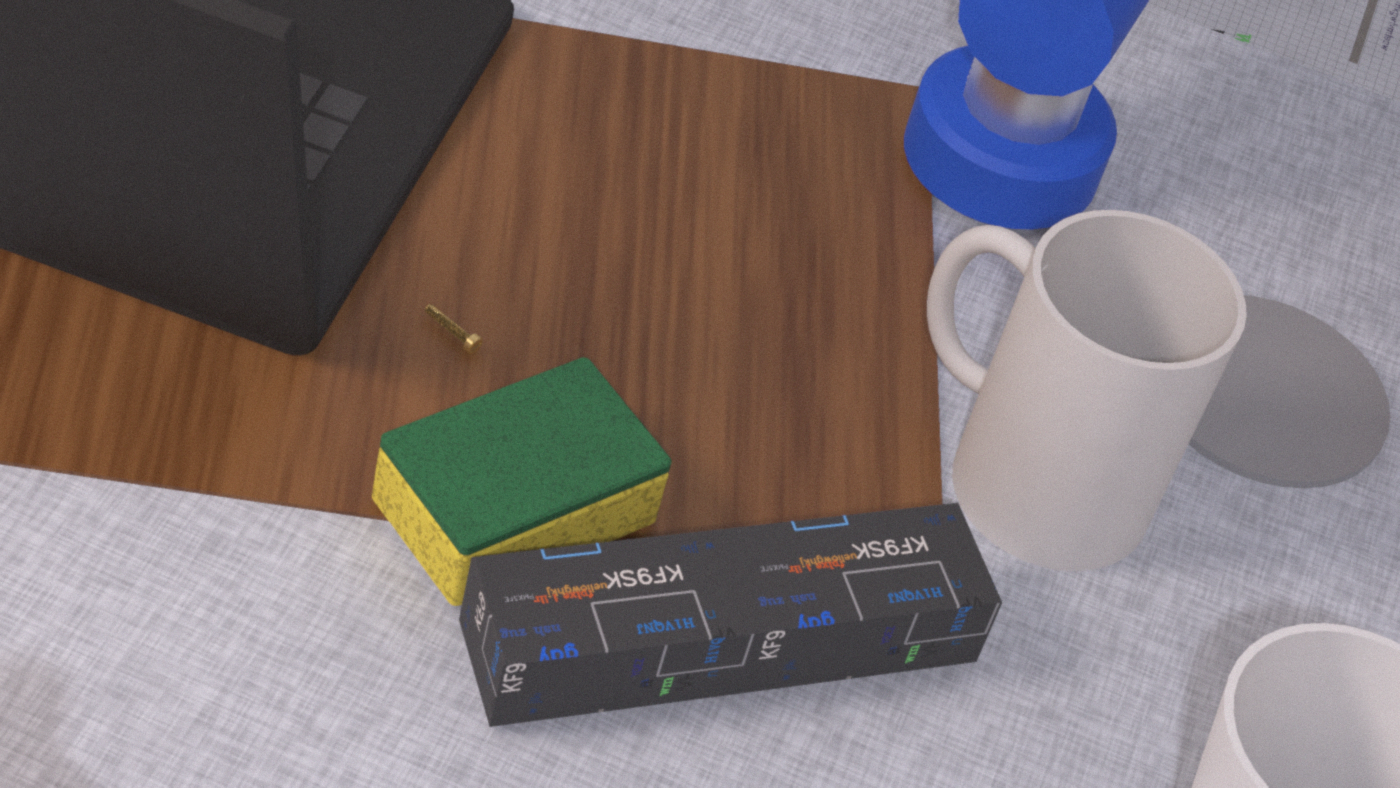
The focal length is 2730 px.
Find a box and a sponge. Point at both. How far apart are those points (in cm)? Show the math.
Box: pixel (724, 612), depth ≈ 91.1 cm
Sponge: pixel (519, 473), depth ≈ 93.7 cm
Difference across the image ≈ 8.4 cm
Depth difference = 93.7 − 91.1 = 2.6 cm
Total distance = √(difference across the image² + depth difference²) = √(8.4² + 2.6²) = 8.8 cm
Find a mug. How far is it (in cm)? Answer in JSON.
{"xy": [1078, 405], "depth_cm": 94.3}
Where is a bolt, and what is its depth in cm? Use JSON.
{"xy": [458, 332], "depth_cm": 101.7}
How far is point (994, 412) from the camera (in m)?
0.980
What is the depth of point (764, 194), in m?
1.106
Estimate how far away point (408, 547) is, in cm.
94.8
